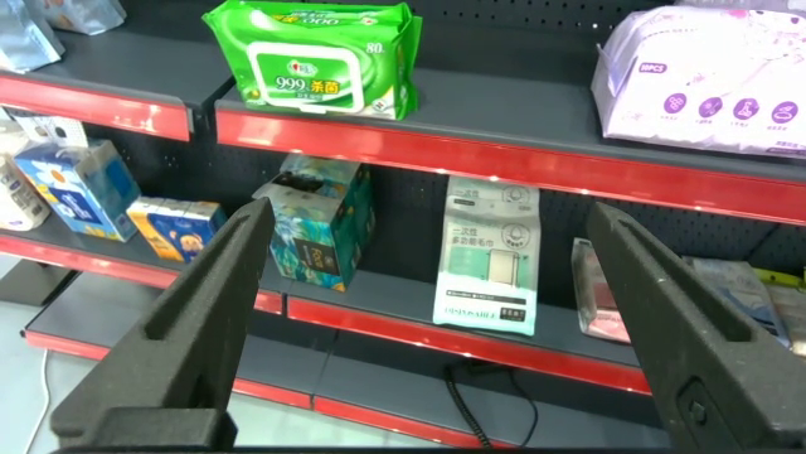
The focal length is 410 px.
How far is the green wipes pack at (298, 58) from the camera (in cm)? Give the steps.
Physical span ≈ 19.0 cm
Edge pixels: (224, 56), (413, 62)
Span in pixels = sqrt((413 - 224)^2 + (62 - 56)^2) = 189 px
Depth = focal length * physical span / span in pixels = 410 * 19.0 / 189 = 41.2 cm
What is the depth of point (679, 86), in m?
0.373
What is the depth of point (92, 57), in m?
0.529
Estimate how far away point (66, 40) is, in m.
0.559
